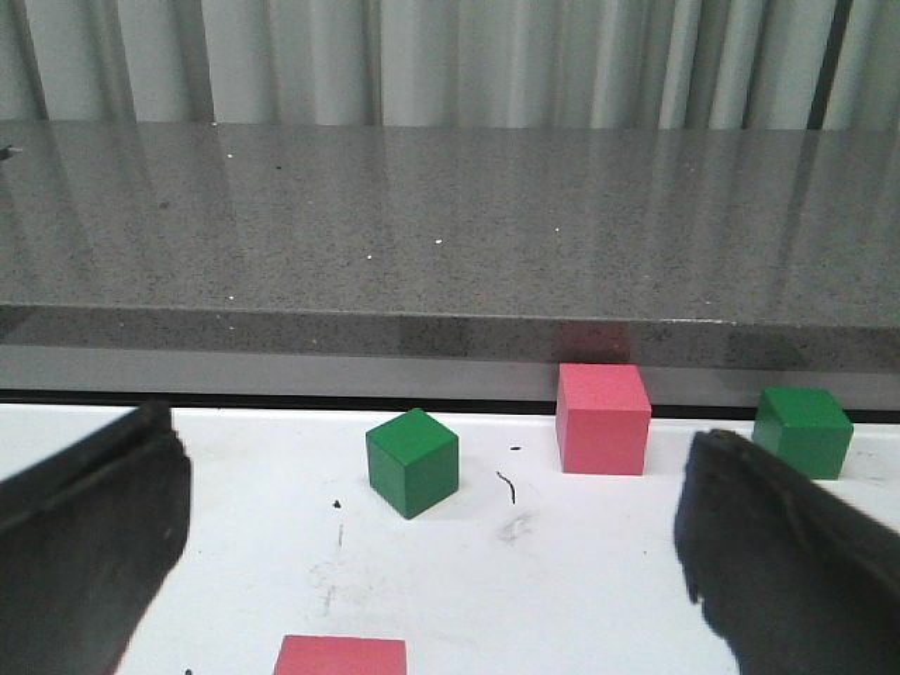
Input: I need the width of the pink cube at (601, 401). Use a full sentence.
Output: A gripper closing on the pink cube at (601, 401) needs an opening of about 69 mm.
